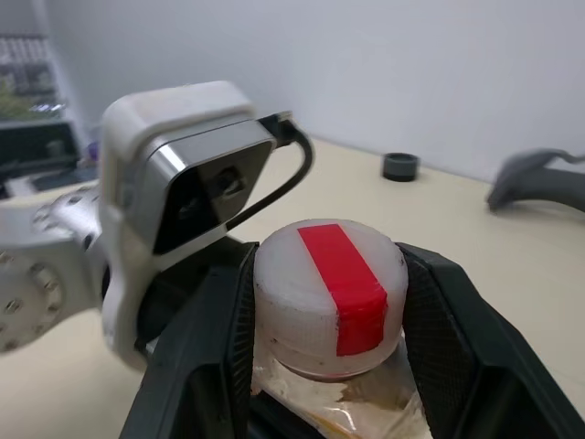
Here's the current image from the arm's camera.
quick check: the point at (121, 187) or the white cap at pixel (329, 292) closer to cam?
the white cap at pixel (329, 292)
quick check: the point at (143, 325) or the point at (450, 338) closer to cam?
the point at (450, 338)
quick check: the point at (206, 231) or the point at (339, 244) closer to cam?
the point at (339, 244)
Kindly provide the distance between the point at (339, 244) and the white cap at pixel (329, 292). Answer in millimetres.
approx. 19 mm
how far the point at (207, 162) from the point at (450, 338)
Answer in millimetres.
approx. 75 mm
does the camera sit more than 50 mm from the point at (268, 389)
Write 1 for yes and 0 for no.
1
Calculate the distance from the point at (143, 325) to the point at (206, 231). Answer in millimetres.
approx. 48 mm
